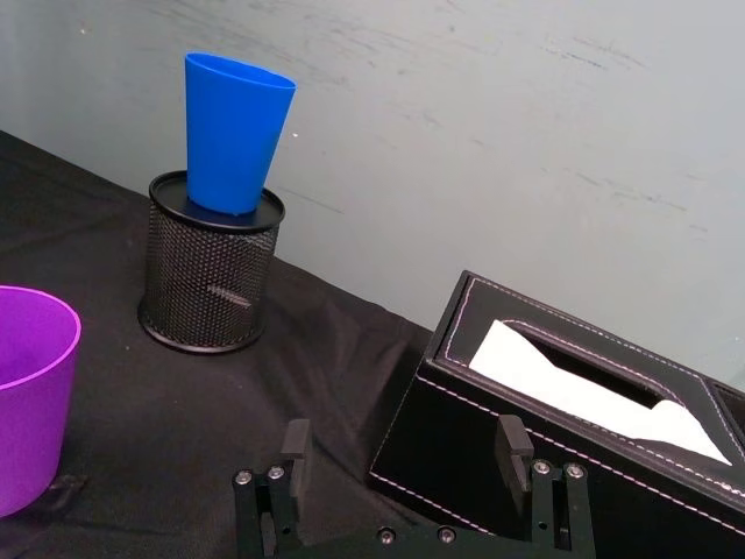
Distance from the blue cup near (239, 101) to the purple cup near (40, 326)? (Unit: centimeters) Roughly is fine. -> 14 cm
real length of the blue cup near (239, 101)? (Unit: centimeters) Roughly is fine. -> 9 cm
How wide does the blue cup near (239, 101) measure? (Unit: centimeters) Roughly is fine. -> 5 cm
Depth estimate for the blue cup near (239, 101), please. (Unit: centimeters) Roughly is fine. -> 24 cm
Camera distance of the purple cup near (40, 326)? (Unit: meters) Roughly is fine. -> 0.20 m
